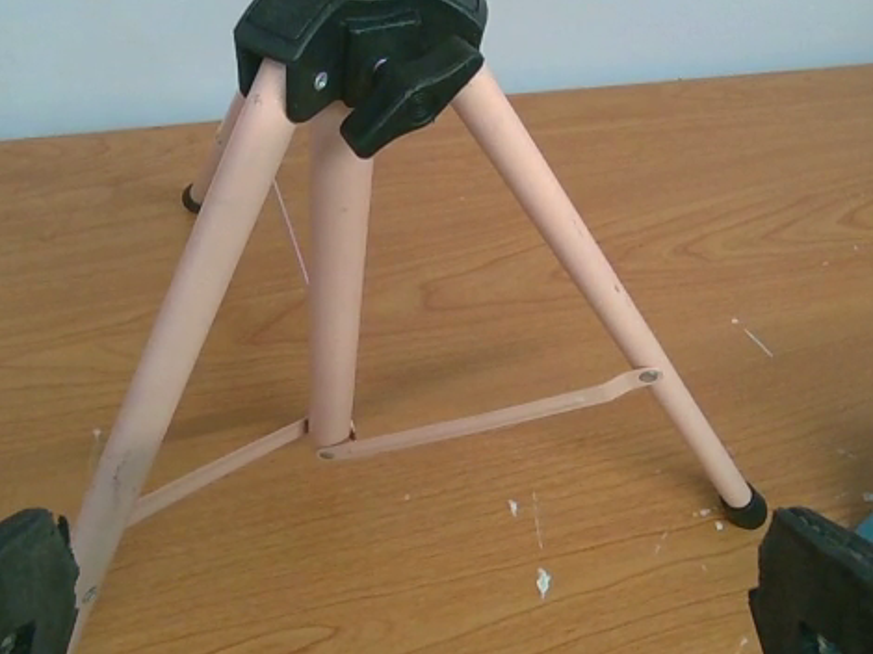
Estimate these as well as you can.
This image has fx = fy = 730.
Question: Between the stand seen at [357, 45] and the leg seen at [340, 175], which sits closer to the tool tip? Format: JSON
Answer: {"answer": "stand"}

